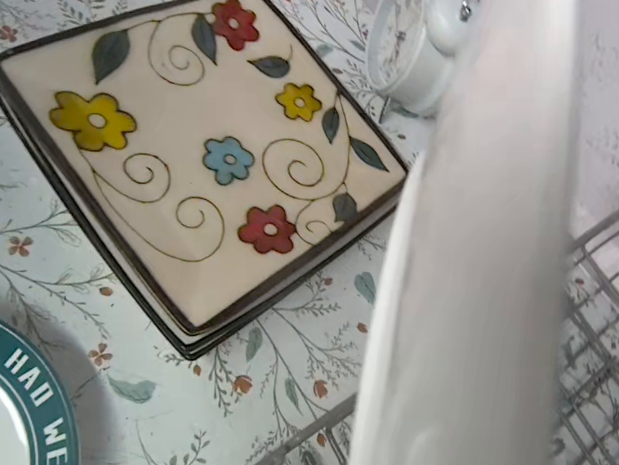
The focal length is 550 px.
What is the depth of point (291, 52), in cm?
44.8
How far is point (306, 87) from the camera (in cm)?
44.0
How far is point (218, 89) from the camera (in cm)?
40.8
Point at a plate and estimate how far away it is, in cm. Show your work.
Location: (210, 154)
Opposite edges: (110, 19), (303, 276)
Size in pixels = √((303 − 110)² + (276 − 19)²) = 321 px
Physical size ≈ 21.9 cm
Depth = focal length × physical size ÷ size in pixels = 550 × 21.9 ÷ 321 = 37.5 cm
